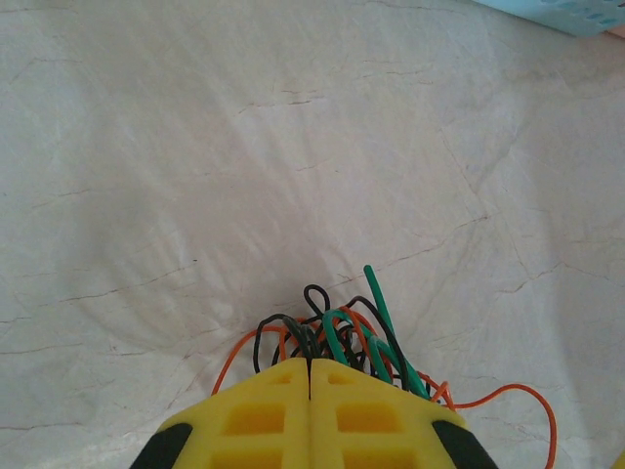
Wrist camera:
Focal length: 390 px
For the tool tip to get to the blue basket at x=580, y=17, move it 15.6 centimeters right, 8.9 centimeters up and 18.2 centimeters forward.
